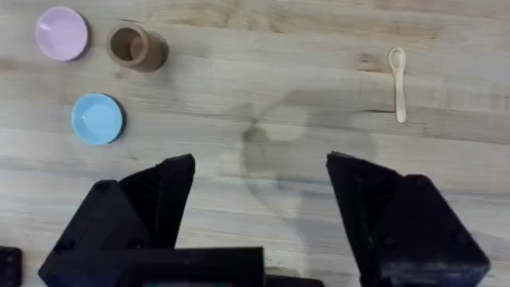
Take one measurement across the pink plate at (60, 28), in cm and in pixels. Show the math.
True size ~ 7.9 cm
Opposite edges: (36, 33), (88, 33)
Apparent size = 88 - 36 = 52 px
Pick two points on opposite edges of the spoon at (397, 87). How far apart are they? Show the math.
True size ~ 10.9 cm
Opposite edges: (397, 47), (397, 119)
Apparent size = 119 - 47 = 72 px
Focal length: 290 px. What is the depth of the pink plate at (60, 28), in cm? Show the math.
Depth = focal length * true size / apparent size = 290 * 7.9 / 52 = 44.1 cm
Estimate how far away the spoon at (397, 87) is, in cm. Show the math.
Depth = focal length * true size / apparent size = 290 * 10.9 / 72 = 43.9 cm
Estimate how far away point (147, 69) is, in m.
0.432
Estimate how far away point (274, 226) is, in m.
0.464
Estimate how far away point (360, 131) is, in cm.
44.8
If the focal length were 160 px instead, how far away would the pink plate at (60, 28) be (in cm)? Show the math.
Depth = focal length * true size / apparent size = 160 * 7.9 / 52 = 24.3 cm
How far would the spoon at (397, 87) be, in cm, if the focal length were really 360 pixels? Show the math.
Depth = focal length * true size / apparent size = 360 * 10.9 / 72 = 54.5 cm
